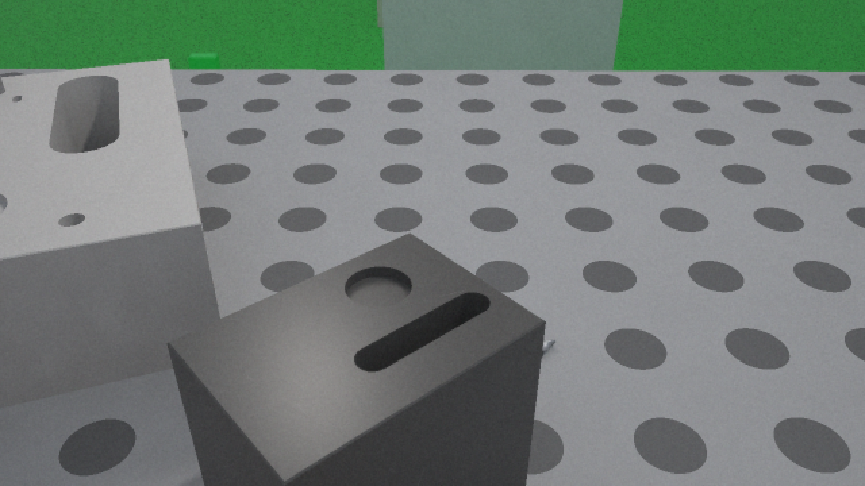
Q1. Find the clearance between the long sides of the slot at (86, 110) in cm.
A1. 2.9 centimeters

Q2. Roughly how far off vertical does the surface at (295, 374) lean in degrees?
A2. 90 degrees

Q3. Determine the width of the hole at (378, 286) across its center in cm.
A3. 2.0 centimeters

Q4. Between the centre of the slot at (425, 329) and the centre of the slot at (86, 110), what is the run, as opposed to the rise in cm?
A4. 23.5 centimeters

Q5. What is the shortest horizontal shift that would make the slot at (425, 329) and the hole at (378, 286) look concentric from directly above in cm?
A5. 2.4 centimeters

